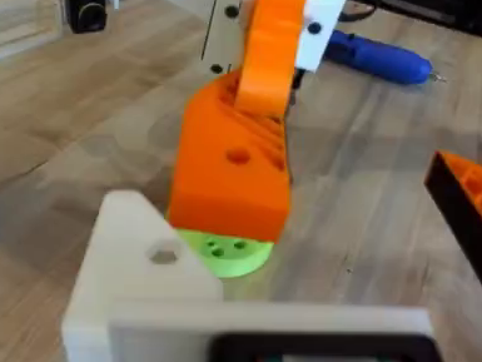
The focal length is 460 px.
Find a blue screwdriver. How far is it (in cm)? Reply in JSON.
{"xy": [392, 63], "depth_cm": 63.8}
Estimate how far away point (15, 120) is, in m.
0.476
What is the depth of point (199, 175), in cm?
14.5
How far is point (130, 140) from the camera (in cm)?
47.1
